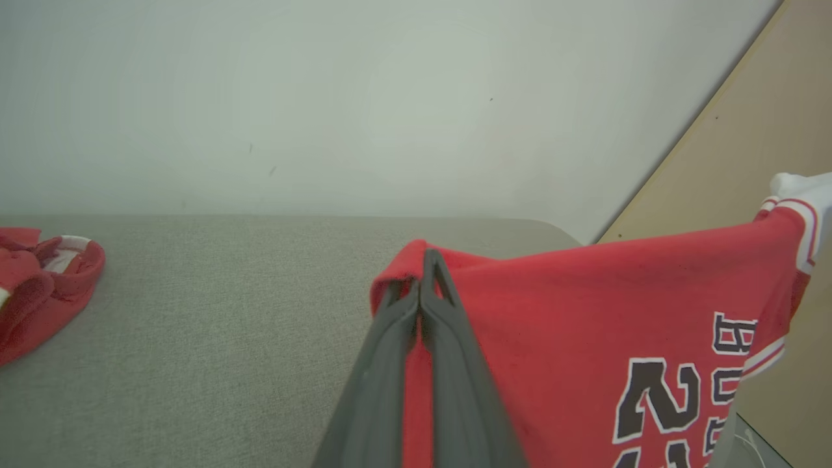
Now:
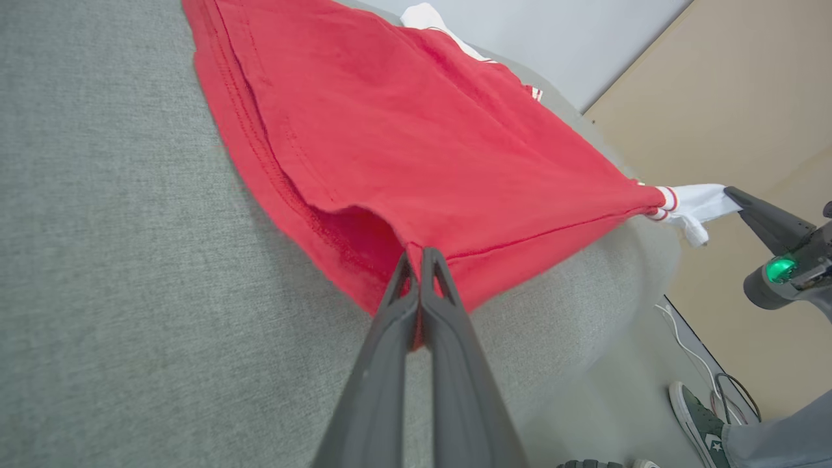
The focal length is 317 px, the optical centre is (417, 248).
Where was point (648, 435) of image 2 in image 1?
out of view
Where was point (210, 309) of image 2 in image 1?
out of view
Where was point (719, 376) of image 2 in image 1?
out of view
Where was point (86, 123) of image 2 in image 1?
out of view
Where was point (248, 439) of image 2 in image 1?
out of view
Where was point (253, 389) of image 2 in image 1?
out of view
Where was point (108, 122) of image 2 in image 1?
out of view
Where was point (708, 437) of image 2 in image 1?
out of view
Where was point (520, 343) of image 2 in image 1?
out of view
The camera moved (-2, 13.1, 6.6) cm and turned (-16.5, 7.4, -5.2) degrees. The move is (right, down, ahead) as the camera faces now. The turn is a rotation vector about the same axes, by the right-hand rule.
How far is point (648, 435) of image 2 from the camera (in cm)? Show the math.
Same point in image 1: out of view, so can't triangulate
Depth ≈ 68.2 cm
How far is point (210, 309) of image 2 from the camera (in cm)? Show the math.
Same point in image 1: out of view, so can't triangulate
Depth ≈ 12.4 cm
